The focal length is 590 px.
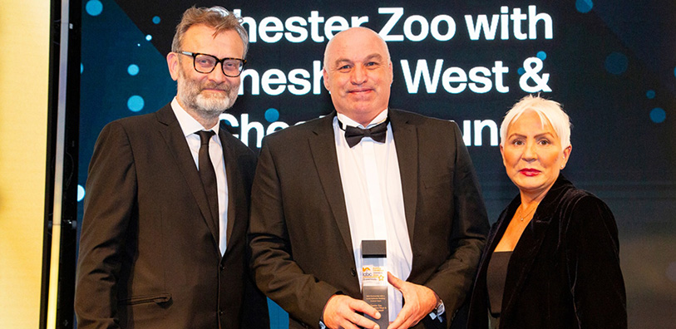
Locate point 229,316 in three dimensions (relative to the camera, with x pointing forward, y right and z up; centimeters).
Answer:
(269, -50, -70)

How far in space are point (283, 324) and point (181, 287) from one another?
1932mm

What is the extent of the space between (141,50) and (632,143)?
3699 mm

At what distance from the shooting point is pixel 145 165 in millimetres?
2605

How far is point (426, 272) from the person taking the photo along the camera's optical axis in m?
2.59

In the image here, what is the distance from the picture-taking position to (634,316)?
13.7 ft

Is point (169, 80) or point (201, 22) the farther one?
point (169, 80)

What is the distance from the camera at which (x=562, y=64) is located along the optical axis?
14.2 ft

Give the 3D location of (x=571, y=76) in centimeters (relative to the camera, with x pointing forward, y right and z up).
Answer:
(432, 172, 65)

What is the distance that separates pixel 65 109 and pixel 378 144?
9.06ft

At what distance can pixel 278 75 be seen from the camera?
4.44 meters

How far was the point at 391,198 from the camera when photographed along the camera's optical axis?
2.70 meters

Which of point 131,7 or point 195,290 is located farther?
point 131,7

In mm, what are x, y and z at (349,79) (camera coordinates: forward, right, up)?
(2805, 56, 408)

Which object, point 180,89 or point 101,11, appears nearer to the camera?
point 180,89

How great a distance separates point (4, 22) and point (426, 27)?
3216 millimetres

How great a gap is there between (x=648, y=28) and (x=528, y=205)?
2.53 metres

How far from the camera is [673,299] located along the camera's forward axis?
416cm

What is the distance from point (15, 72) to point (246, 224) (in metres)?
2.76

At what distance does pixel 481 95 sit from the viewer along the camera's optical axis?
436cm

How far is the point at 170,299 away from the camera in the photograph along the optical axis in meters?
2.54
